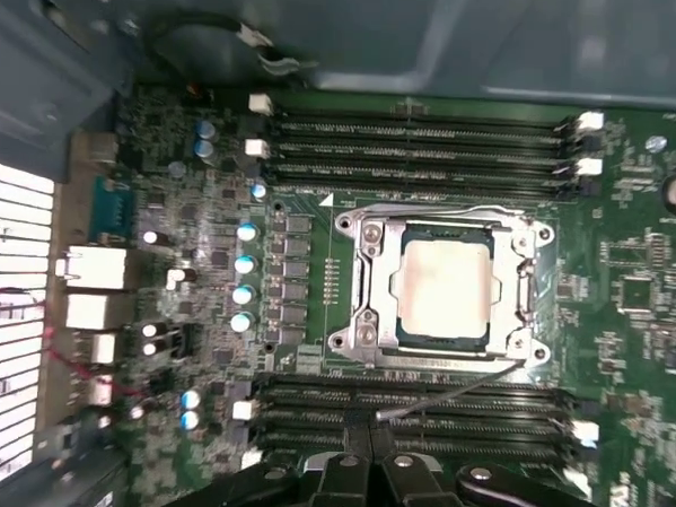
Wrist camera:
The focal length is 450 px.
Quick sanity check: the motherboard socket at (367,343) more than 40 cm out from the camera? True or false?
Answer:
False
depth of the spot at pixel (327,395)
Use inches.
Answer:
I'd say 8.1 in.
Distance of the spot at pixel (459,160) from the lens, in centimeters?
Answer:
About 21.0 cm.
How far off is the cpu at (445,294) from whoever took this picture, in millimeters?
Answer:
201 mm from the camera.
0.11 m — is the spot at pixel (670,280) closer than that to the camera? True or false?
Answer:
False
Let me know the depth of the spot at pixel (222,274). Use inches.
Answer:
It's about 8.3 in away.
